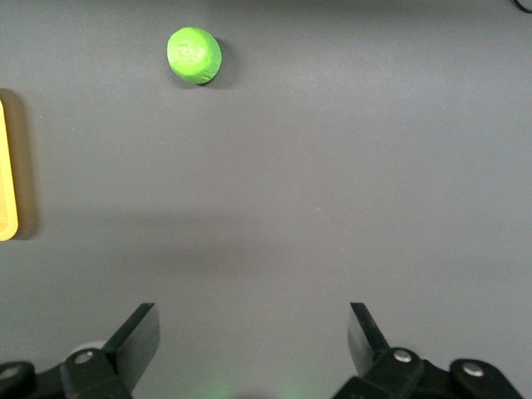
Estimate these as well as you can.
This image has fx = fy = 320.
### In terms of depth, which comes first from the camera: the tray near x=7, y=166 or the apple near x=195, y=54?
The apple

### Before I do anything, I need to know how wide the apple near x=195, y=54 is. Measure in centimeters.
7.9 centimeters

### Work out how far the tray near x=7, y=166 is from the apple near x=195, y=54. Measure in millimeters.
375 millimeters

